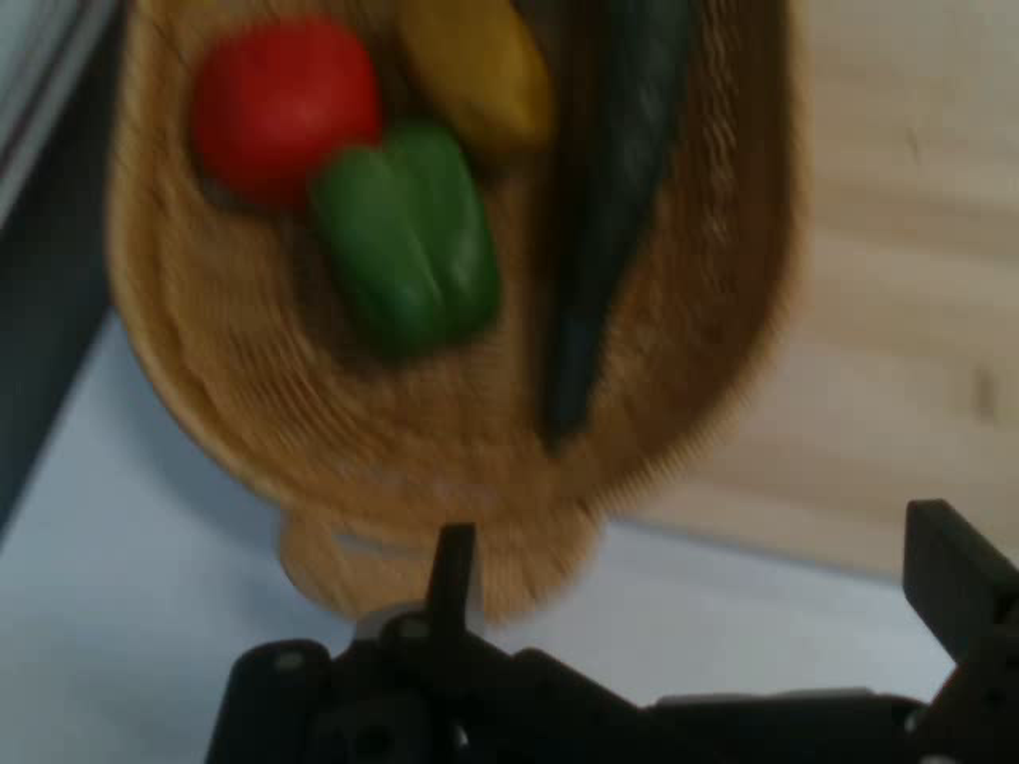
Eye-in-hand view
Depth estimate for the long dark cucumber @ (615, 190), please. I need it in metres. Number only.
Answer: 0.374
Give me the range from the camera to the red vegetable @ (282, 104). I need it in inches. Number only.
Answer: 14.7
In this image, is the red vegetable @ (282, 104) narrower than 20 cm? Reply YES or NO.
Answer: YES
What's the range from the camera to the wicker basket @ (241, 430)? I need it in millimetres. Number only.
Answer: 379
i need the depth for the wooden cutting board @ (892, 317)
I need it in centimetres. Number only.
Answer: 41.2
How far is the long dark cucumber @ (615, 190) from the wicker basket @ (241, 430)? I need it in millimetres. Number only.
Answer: 174
